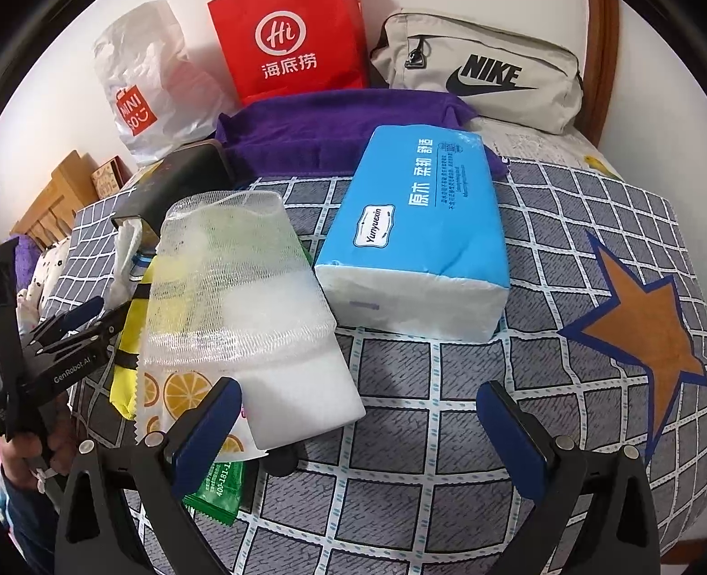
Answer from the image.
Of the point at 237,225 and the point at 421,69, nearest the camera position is the point at 237,225.
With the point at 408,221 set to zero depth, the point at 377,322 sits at 24 mm.
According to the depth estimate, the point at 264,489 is 113 mm from the camera.
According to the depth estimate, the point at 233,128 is 353 mm from the camera.
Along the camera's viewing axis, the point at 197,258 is 134 mm out.
